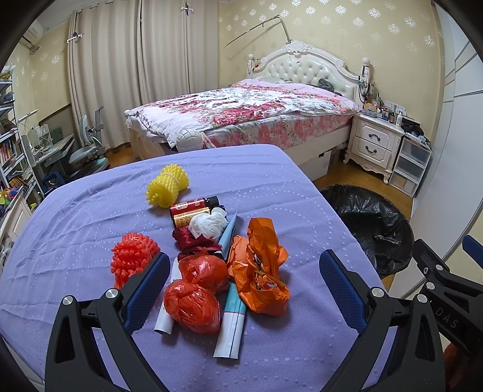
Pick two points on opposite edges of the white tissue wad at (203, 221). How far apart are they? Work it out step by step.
Physical span ≈ 4.2 cm
Edges: (190, 220), (226, 225)
Apparent span = √((226 - 190)² + (225 - 220)²) = 36 px
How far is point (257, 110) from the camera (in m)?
0.801
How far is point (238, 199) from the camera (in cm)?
28.5
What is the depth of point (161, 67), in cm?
202.2
